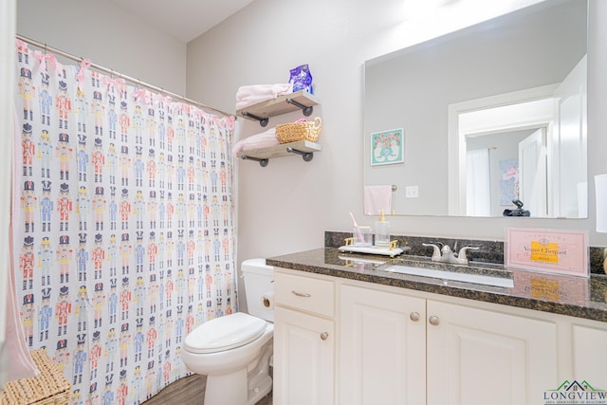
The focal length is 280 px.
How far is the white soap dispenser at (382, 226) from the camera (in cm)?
154.0
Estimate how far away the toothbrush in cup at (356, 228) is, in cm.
159.3
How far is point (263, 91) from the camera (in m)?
1.896
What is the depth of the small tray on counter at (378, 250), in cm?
148.7
